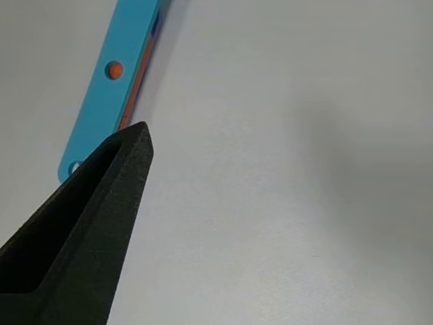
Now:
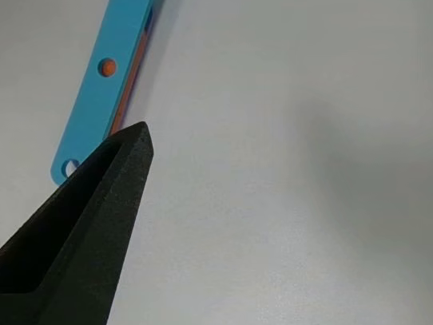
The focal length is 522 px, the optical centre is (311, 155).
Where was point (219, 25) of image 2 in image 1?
[225, 28]
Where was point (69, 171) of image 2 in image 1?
[73, 171]
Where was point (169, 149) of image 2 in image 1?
[172, 150]
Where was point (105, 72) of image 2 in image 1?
[112, 75]
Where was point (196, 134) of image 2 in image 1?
[202, 137]
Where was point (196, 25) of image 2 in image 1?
[202, 29]
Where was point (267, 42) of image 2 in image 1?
[273, 46]
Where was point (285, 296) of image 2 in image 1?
[290, 299]
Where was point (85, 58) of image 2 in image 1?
[92, 61]
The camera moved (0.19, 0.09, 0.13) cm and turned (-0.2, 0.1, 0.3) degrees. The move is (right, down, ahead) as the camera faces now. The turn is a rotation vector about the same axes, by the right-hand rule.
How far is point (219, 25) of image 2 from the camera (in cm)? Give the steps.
Match in image 1: (225, 28)
Lens distortion: small
With the camera's turn undone = (225, 28) rotated by (0.2, -0.1, -0.3) degrees = (223, 26)
Disparity in x = 223 - 219 = 4 px, too small to triangulate
Depth by eye ~ 24.9 cm
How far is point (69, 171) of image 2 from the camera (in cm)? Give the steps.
Match in image 1: (73, 171)
Lens distortion: small
With the camera's turn undone = (73, 171) rotated by (0.2, -0.1, -0.3) degrees = (72, 170)
Disparity in x = 72 - 69 = 3 px, too small to triangulate
Depth by eye ~ 24.1 cm
